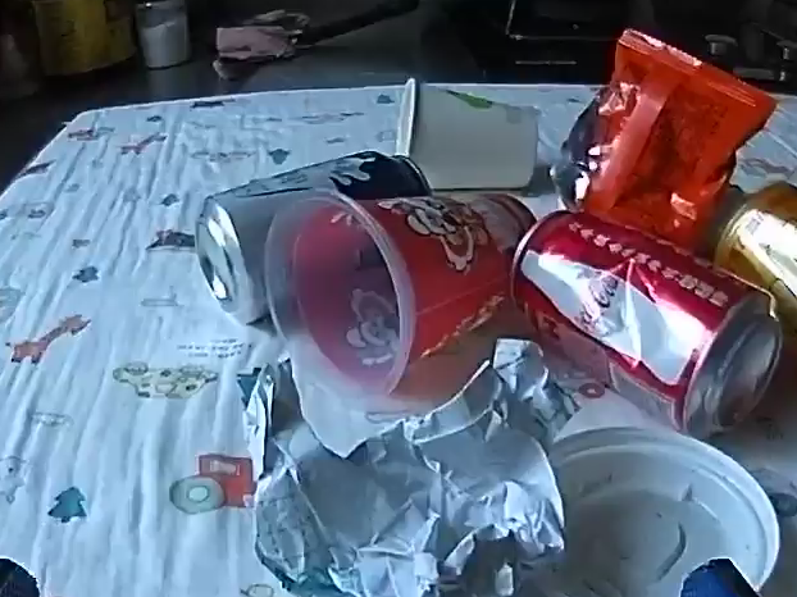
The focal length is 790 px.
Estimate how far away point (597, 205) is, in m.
0.35
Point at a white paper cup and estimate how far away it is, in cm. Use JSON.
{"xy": [464, 139], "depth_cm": 47.5}
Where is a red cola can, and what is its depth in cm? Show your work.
Location: (642, 318)
Edges: (609, 387), (677, 250)
Apparent size = sqrt((677 - 609)^2 + (387 - 250)^2) = 153 px
Physical size: about 6.1 cm
Distance = focal length * physical size / apparent size = 790 * 6.1 / 153 = 31.5 cm
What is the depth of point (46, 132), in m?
0.71
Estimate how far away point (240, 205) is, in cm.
36.1
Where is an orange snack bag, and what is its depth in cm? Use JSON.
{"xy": [677, 115], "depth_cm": 33.1}
